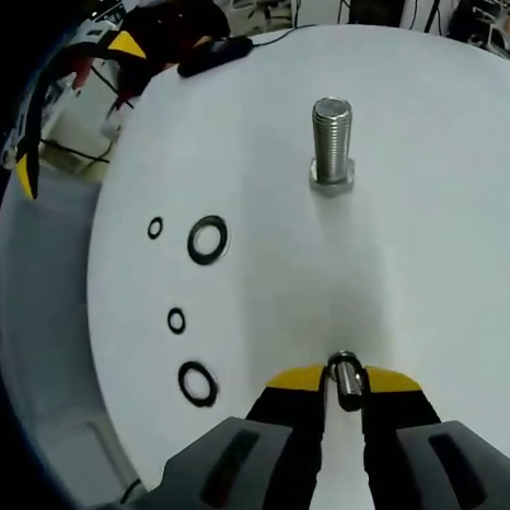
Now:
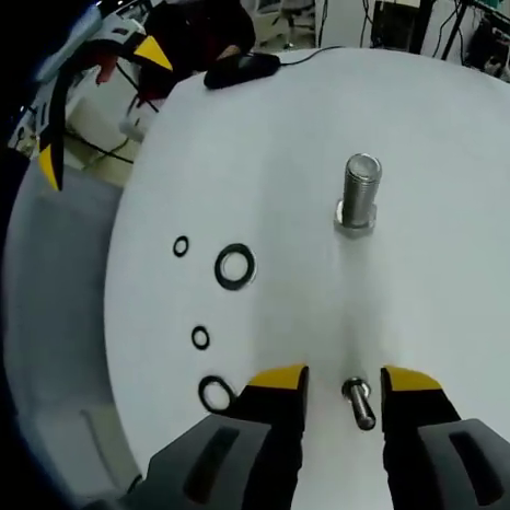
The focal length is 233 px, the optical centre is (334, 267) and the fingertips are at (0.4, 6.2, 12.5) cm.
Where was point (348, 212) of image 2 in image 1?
[323, 170]
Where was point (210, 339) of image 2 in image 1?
[186, 321]
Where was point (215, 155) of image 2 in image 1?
[188, 136]
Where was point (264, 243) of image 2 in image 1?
[238, 213]
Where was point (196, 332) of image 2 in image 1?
[172, 315]
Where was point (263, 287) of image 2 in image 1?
[239, 258]
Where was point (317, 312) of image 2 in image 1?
[298, 279]
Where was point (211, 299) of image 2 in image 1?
[186, 277]
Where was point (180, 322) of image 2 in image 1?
[157, 307]
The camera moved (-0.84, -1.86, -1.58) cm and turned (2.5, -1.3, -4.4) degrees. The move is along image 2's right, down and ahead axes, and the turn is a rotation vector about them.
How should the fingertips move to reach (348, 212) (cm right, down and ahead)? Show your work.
Match in image 1: (323, 170)
Lens distortion: too large to triangulate
Estimated depth ≈ 14.7 cm
Right of the camera = (x − centre x) × depth ÷ focal length = (348 − 334) × 14.7 ÷ 233 = 0.9 cm
Down from the camera = (y − centre y) × depth ÷ focal length = (212 − 267) × 14.7 ÷ 233 = -3.5 cm
From the fingertips = (right, down, depth) − fingertips = (0.9, -3.5, 14.7) − (0.4, 6.2, 12.5) = (0.5, -9.7, 2.2) cm
If I closed now, would that point be between the fingertips? no
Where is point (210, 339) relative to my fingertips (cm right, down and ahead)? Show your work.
Match in image 1: (186, 321)
Lens distortion: too large to triangulate
Estimated depth ≈ 15.1 cm
Right of the camera ≈ -9.3 cm
Down from the camera ≈ 5.4 cm
From the fingertips = (right, down, depth) − fingertips = (-9.3, 5.4, 15.1) − (0.4, 6.2, 12.5) = (-9.7, -0.8, 2.6) cm
If I closed now, would that point be between the fingertips? no
